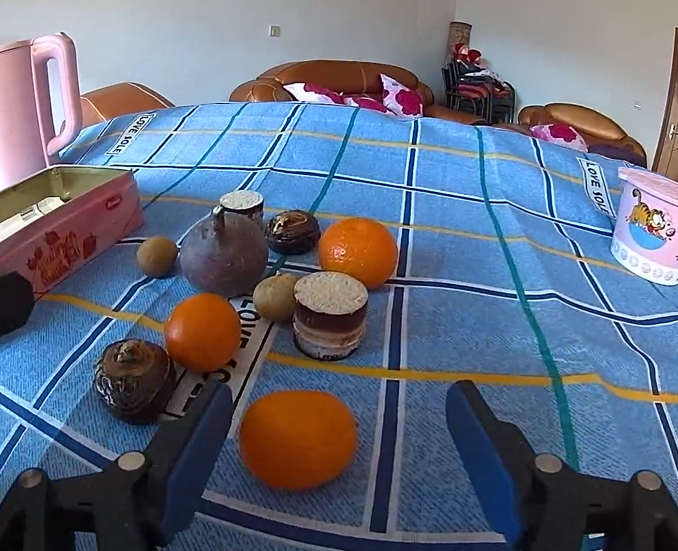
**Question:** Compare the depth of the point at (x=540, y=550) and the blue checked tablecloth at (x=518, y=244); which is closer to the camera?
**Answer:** The point at (x=540, y=550)

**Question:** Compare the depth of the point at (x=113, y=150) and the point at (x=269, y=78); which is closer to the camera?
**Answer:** The point at (x=113, y=150)

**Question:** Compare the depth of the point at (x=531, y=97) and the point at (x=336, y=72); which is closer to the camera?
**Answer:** The point at (x=336, y=72)

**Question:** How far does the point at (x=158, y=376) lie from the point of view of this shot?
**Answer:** 135 mm

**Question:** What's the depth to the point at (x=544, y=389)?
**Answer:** 151 mm

